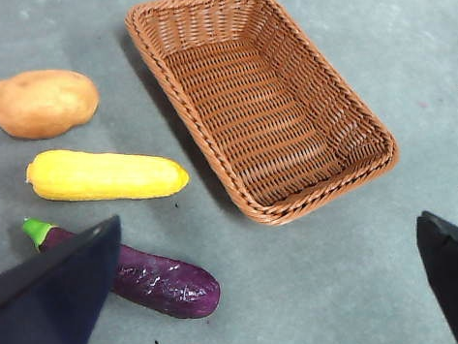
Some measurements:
> Do I correct left or right to get aligned with the eggplant seen at x=152, y=278? Use a full sentence.
Relative to my fingers, the eggplant seen at x=152, y=278 is on my left.
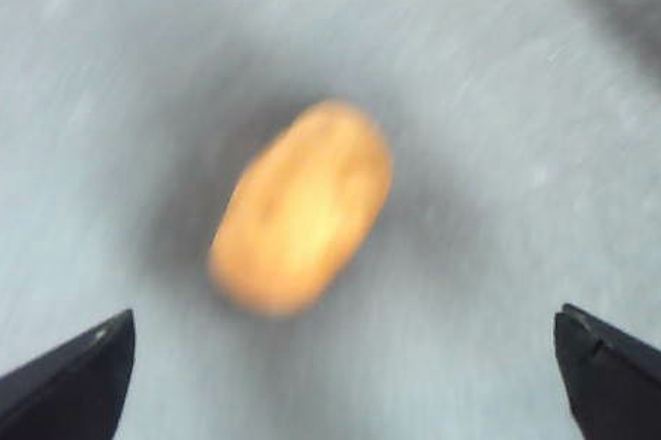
> Do I correct left or right to get aligned with the potato? Use a full sentence.
Relative to my fingers, the potato is on my left.
